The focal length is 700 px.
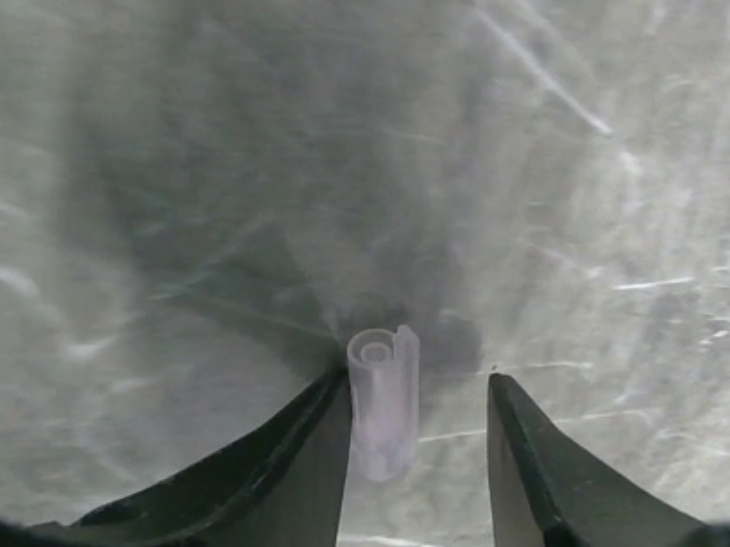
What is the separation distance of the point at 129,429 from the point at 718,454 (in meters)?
0.179

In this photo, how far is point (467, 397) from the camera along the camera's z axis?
165mm

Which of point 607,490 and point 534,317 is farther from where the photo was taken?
point 534,317

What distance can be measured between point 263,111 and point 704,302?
0.116 metres

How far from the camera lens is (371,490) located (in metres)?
0.180

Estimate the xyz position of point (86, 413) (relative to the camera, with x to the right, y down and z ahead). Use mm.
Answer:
(-53, 27, 140)

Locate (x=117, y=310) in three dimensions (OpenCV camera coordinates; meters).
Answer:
(-0.043, 0.006, 0.126)

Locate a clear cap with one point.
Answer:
[381, 399]

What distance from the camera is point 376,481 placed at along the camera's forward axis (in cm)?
17.8

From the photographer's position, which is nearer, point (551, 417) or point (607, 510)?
point (607, 510)

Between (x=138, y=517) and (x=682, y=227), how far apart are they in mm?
121

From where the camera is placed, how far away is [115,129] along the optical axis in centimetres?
10.6

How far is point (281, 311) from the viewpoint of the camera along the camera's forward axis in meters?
0.135

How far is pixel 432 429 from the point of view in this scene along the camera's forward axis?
0.169 m

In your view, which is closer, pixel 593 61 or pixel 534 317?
pixel 593 61

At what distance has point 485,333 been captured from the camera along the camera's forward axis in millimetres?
151

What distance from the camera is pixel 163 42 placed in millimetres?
100
